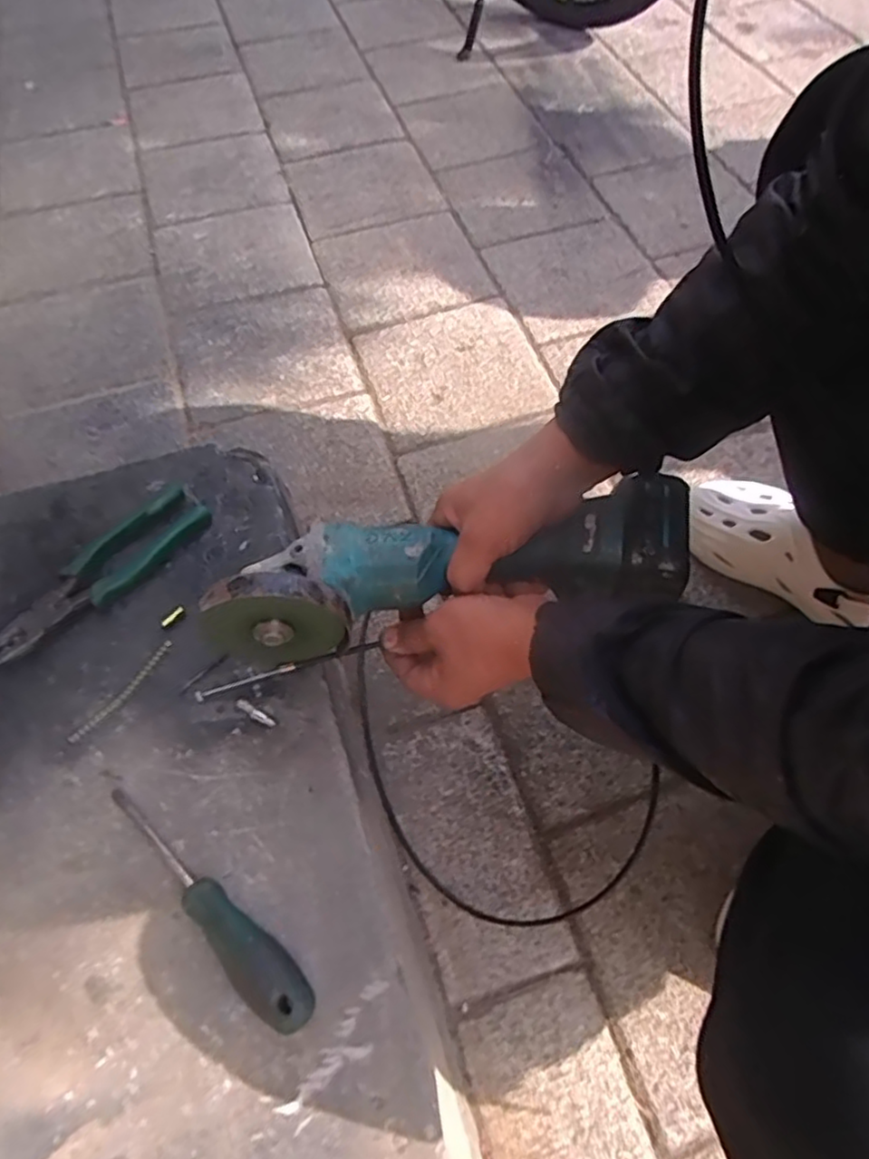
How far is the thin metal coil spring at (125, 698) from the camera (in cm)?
51.7
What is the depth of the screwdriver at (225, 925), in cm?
43.6
